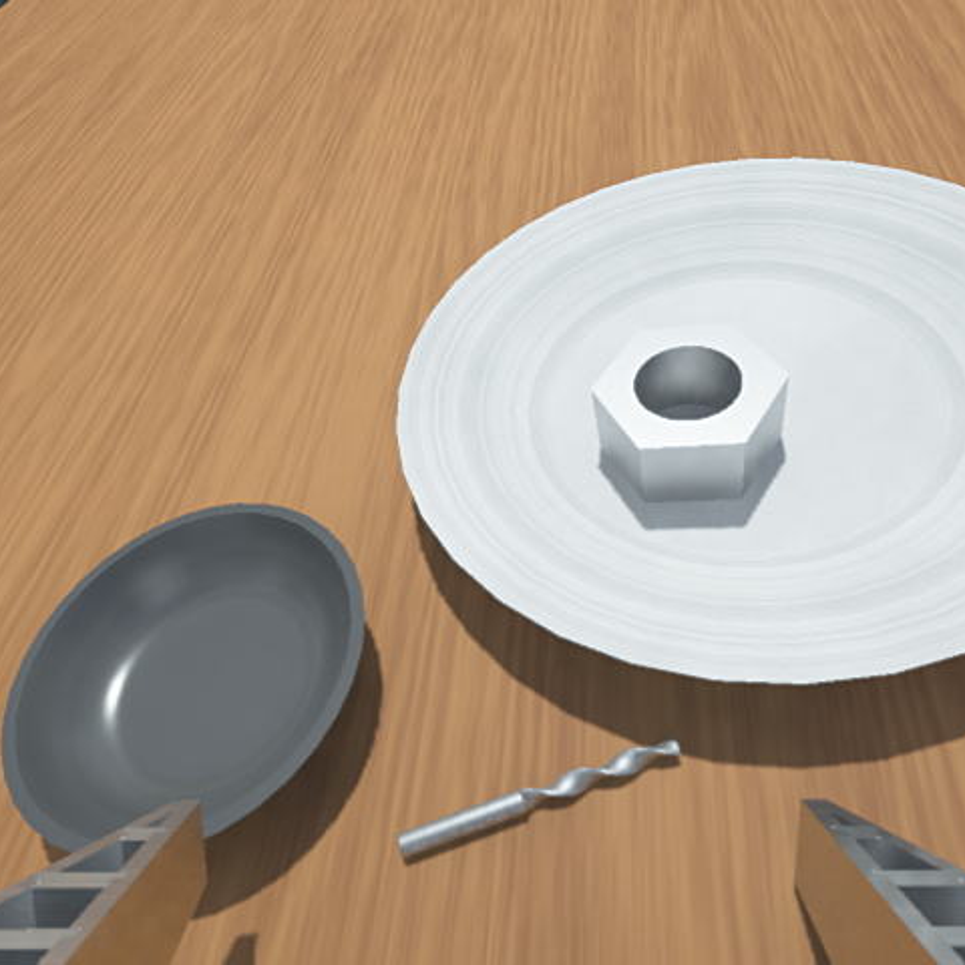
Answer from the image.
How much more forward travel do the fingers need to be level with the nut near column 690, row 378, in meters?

About 0.078 meters.

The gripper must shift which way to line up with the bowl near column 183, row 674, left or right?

Left, that's it.

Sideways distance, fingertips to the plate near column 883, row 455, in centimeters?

It's 8.9 centimeters to the right.

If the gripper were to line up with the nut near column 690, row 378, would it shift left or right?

Easy: right.

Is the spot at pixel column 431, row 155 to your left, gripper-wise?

Yes

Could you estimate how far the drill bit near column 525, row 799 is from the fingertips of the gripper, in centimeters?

The gap is 1.8 centimeters.

